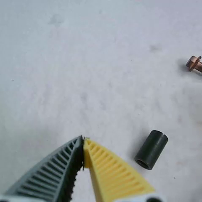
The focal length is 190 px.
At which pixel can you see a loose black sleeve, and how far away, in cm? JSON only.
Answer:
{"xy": [152, 149], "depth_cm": 16.4}

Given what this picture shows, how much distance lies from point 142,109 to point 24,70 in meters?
0.139

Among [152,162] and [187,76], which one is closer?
[152,162]

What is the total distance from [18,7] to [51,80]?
0.133 m

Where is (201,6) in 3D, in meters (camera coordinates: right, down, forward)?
(0.144, -0.134, 0.275)

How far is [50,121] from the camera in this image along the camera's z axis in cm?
18.8

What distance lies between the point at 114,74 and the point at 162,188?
123 millimetres

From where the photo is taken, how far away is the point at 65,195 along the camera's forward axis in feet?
0.276

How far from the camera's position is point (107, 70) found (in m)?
0.219

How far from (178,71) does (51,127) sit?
155 mm

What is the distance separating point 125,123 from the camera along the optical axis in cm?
19.0

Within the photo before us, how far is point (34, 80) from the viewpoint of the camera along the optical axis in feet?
0.685

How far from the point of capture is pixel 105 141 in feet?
0.594

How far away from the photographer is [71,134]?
0.183 m

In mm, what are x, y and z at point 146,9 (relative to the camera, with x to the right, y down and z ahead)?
(64, -128, 268)

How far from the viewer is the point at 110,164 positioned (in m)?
0.101

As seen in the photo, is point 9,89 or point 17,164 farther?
point 9,89
